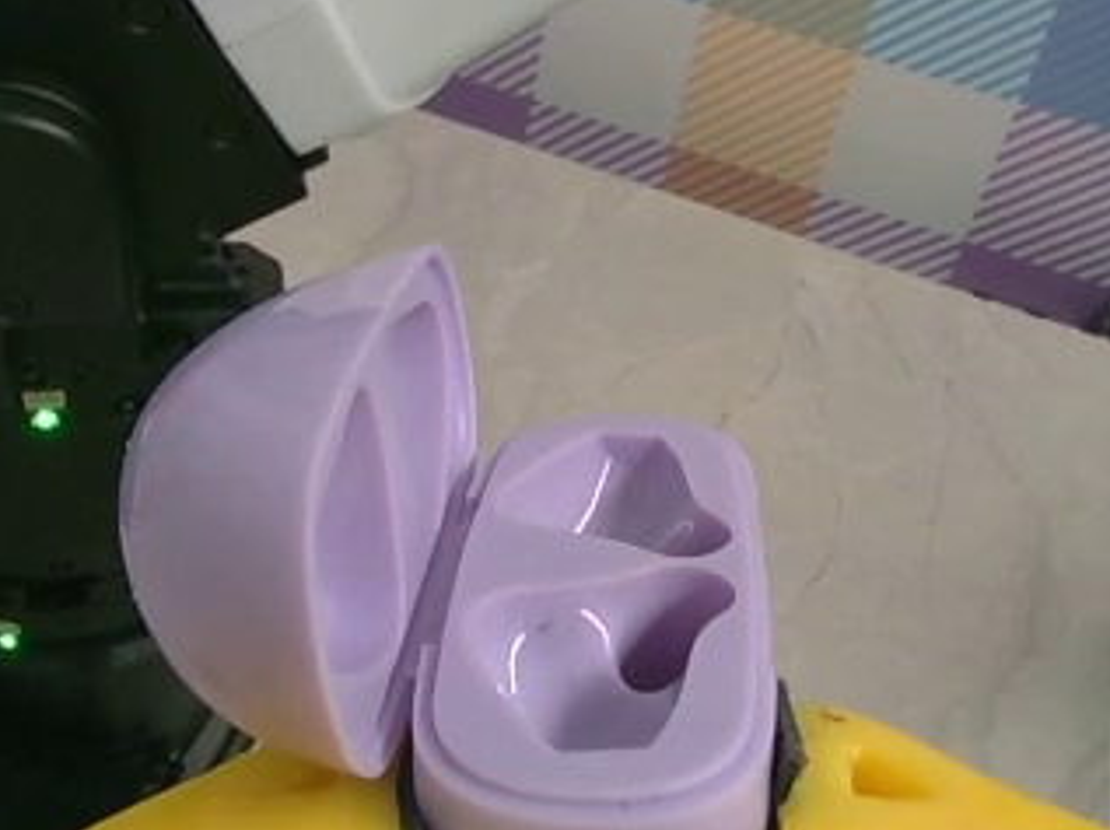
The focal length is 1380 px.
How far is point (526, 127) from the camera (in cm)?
83.3
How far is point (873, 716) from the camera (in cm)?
47.7
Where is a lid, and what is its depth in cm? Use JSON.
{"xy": [302, 457], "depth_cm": 6.8}
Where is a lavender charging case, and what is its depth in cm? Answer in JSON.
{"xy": [551, 614], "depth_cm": 8.3}
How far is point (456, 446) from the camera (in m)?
0.101
